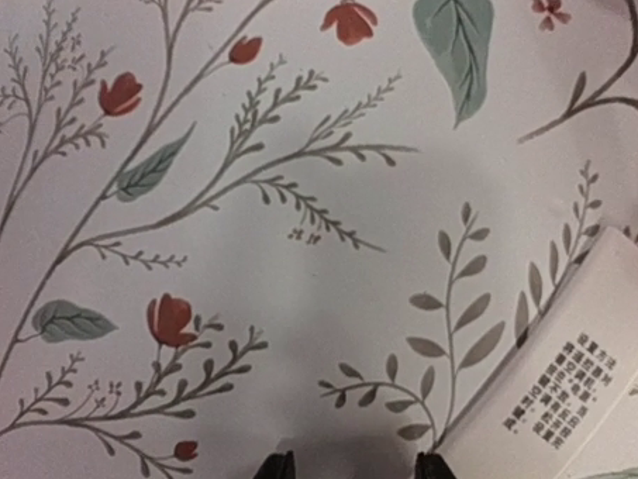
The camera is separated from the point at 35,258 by 10.3 cm.
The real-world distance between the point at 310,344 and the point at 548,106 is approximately 7.5 cm.
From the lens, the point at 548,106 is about 9.8 cm away.
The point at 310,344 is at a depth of 10.0 cm.
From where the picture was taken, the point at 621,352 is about 9.6 cm away.
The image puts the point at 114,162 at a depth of 10.3 cm.
